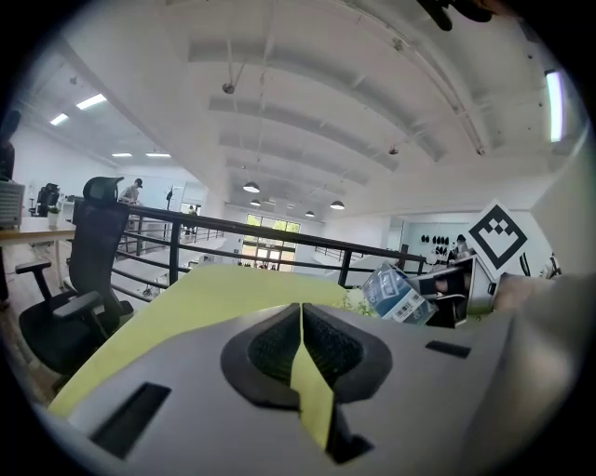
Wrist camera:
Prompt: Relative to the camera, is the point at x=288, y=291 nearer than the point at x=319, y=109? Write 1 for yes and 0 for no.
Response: 1

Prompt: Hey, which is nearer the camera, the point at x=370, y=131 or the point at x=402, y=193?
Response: the point at x=370, y=131

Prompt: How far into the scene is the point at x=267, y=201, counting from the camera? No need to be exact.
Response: 21 ft

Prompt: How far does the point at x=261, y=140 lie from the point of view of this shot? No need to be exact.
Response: 12 ft

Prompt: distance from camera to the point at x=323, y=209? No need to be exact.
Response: 23 ft

